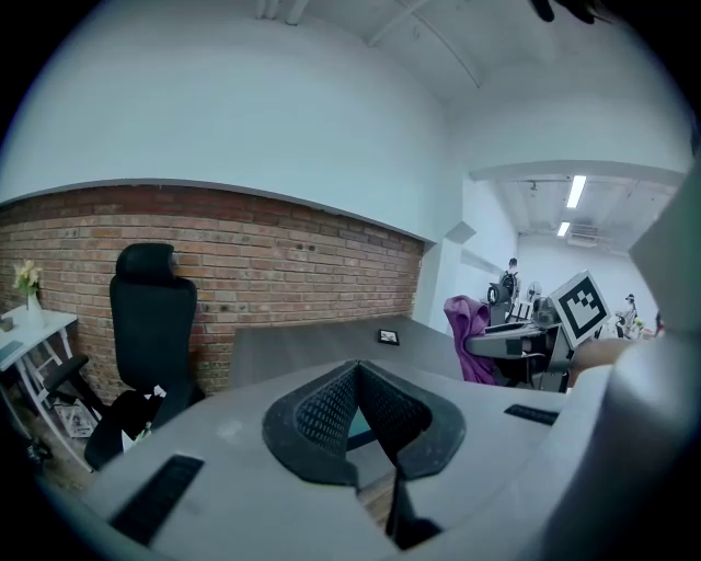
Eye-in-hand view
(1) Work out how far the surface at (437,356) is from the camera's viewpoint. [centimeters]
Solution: 72.8 cm.
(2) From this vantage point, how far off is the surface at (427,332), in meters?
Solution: 1.022 m.
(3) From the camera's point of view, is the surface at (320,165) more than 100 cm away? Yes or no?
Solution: No.
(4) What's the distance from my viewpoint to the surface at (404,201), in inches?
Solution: 42.1 in.
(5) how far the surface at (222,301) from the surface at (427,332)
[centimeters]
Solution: 122.1 cm.
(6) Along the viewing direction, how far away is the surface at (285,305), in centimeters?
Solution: 89.4 cm.
